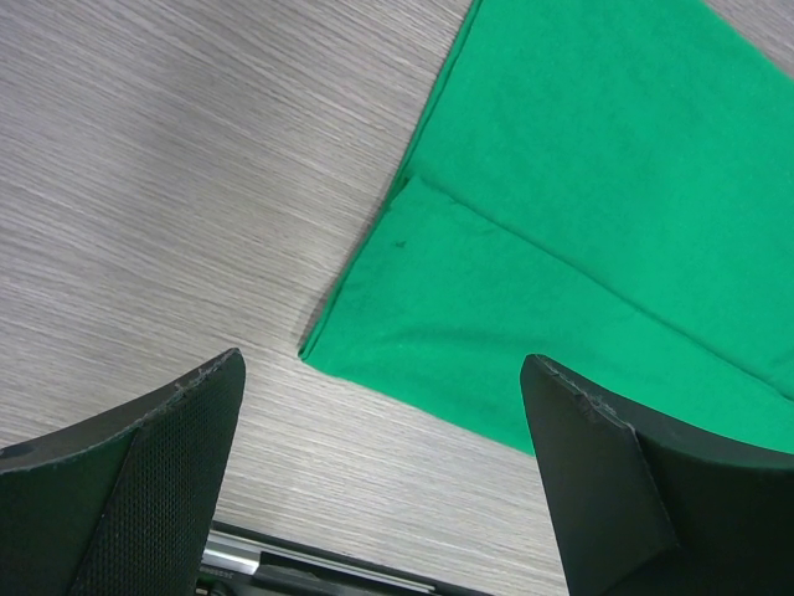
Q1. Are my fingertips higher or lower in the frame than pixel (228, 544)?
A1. higher

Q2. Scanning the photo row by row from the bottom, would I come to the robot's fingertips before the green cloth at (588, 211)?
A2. yes

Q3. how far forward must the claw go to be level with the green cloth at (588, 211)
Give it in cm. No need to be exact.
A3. 16

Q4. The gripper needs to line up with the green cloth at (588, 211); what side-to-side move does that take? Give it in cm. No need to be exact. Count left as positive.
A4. -13

